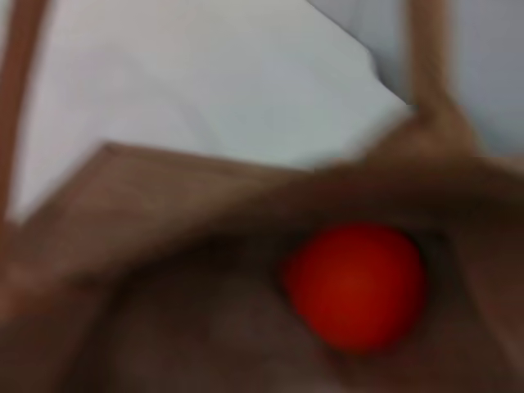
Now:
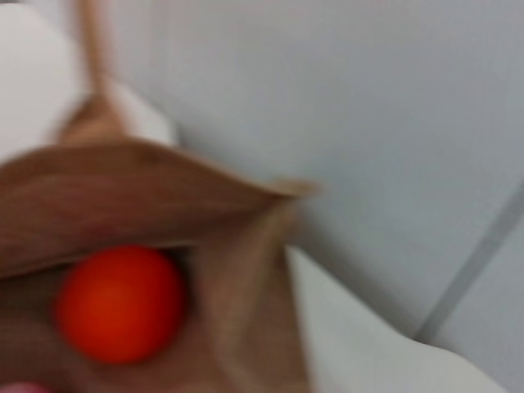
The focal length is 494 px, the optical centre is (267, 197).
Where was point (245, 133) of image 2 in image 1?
[469, 64]
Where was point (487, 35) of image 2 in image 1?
out of view
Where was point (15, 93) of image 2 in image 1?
[208, 21]
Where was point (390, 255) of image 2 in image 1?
out of view
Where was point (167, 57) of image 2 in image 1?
out of view
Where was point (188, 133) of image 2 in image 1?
[389, 63]
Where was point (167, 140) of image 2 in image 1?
[366, 71]
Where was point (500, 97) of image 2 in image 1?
out of view
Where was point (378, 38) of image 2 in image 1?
out of view
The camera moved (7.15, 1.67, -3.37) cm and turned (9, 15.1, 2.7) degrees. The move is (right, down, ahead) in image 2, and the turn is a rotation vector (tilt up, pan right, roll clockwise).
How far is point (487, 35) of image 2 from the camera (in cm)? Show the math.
Same point in image 1: out of view, so can't triangulate
Depth ≈ 29.0 cm
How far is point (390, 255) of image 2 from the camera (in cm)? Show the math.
Same point in image 1: out of view, so can't triangulate
Depth ≈ 41.5 cm
